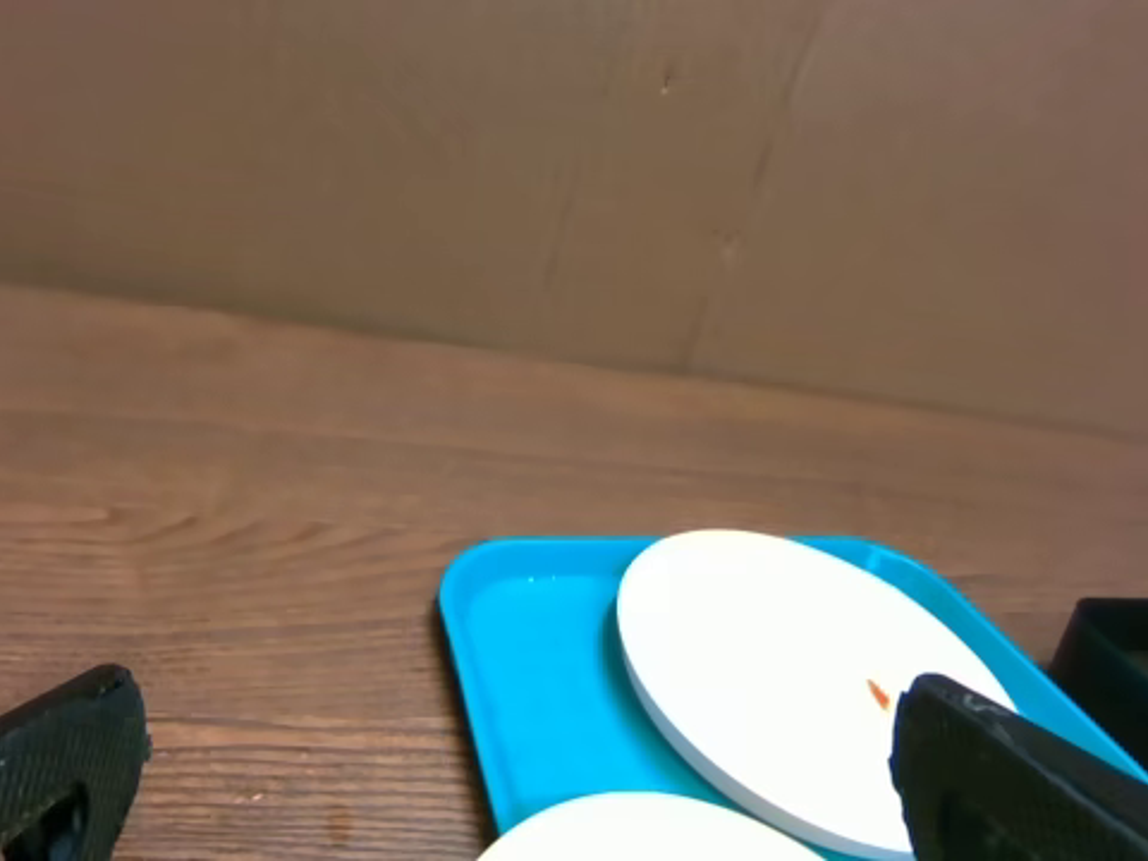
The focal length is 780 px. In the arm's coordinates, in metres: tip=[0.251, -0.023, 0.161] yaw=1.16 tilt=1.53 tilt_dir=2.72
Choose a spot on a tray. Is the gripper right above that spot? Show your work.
Tray: pixel (568, 740)
Spot straight below the gripper: below the image
Offset right in the image ≈ 0.062 m
Offset up in the image ≈ 0.145 m
Image right, in the arm's axes = (cos(yaw), sin(yaw)) = (cos(1.16), sin(1.16)) = (0.399, 0.917)
Image up, in the arm's axes = (-sin(yaw), cos(yaw)) = (-0.917, 0.399)
Move = offset right * image right + offset up * image up = 0.062 * (0.399, 0.917) + 0.145 * (-0.917, 0.399) = (-0.108, 0.115) m
Target = tip + move = (0.251, -0.023) + (-0.108, 0.115) = (0.143, 0.092) m
Length of the move = sqrt((-0.108)^2 + 0.115^2) = 0.158 m
Lined up (within 0.02 m)? 0.158 >= 0.02, so no
